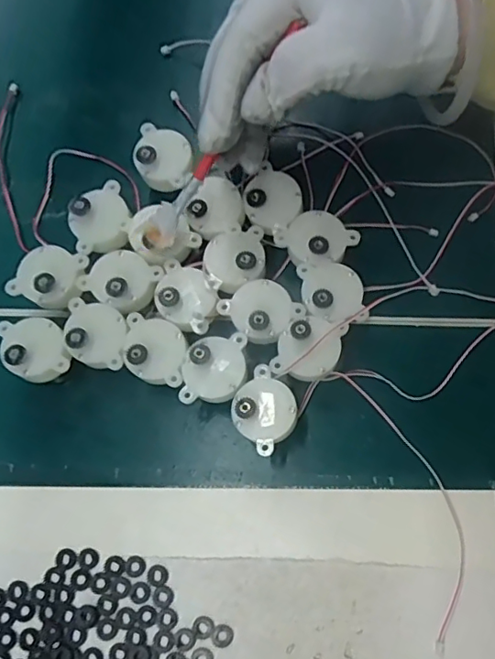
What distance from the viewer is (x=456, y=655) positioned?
23.6 centimetres

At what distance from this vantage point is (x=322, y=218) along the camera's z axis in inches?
12.10

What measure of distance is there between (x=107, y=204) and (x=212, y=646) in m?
0.238

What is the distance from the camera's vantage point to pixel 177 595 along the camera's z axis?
0.267m

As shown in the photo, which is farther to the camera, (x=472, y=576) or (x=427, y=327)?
(x=427, y=327)

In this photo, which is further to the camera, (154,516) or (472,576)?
(154,516)

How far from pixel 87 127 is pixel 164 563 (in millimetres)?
267

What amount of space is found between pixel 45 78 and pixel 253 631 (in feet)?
1.168

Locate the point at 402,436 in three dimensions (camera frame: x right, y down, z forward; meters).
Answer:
(0.083, 0.057, 0.281)

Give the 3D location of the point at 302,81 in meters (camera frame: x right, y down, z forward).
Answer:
(0.025, -0.104, 0.249)

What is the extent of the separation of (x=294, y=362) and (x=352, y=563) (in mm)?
105

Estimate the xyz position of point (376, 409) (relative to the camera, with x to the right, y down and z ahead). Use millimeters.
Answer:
(69, 44, 287)

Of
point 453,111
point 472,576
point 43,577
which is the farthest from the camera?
point 453,111

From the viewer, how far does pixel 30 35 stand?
403 mm

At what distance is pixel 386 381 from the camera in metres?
0.289

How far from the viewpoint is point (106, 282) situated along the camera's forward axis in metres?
0.306

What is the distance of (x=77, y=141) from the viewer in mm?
372

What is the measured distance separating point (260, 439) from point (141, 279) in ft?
0.354

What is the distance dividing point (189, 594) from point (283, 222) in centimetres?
20.1

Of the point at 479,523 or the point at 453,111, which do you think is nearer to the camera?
the point at 479,523

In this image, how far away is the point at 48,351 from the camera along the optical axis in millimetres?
297

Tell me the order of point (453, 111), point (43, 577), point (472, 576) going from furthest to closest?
1. point (453, 111)
2. point (43, 577)
3. point (472, 576)

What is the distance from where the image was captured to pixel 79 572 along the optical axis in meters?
0.276
